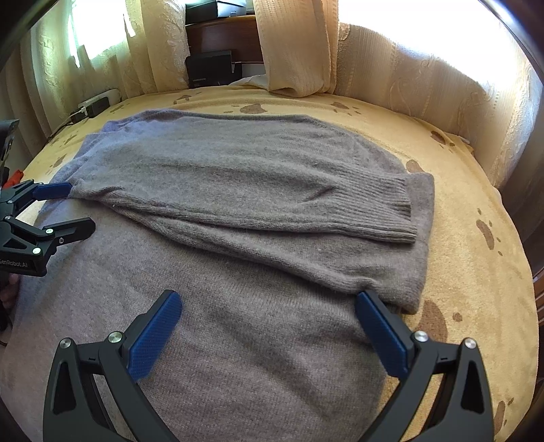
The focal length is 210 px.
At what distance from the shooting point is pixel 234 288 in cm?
10.9

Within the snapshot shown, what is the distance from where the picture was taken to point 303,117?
0.232 meters

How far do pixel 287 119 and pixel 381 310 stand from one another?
238mm

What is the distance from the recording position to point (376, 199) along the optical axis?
142mm

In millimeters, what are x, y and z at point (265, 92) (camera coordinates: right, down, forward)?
(-5, -252, 319)

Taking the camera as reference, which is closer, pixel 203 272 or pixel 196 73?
pixel 203 272

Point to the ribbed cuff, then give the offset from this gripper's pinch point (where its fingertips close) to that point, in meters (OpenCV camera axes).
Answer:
[398, 211], offset (0.098, -0.052, 0.008)

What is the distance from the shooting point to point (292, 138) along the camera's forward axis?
0.203 meters

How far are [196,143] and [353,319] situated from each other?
0.201m

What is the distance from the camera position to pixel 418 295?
0.086 metres

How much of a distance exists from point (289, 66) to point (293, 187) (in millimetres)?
268

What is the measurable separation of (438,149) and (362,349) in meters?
0.344

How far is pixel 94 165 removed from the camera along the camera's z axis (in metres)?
0.179

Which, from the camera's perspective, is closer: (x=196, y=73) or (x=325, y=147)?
(x=325, y=147)

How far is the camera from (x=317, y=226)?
0.407 feet

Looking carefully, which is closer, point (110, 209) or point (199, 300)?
point (199, 300)

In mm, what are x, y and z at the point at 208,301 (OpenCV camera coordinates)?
(-32, 37, 104)

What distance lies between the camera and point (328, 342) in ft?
0.298
